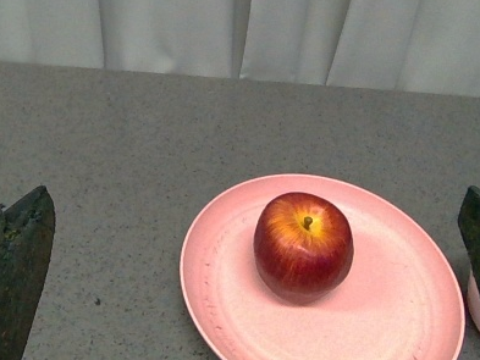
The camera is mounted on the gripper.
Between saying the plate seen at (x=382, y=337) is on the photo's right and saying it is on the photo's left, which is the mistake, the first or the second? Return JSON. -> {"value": "the second"}
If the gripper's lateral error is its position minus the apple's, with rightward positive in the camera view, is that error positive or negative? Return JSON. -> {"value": "negative"}
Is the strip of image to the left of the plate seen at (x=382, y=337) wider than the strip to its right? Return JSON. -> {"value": "yes"}
